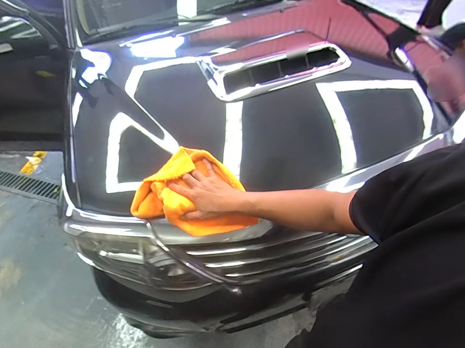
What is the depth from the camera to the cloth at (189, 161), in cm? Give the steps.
Opposite edges: (135, 217), (253, 217)
True size parallel to the image plane ~ 30.4 cm
Size in pixels = 253 - 135 = 118 px
Focal length ~ 240 px
Depth = focal length * true size / size in pixels = 240 * 30.4 / 118 = 61.8 cm
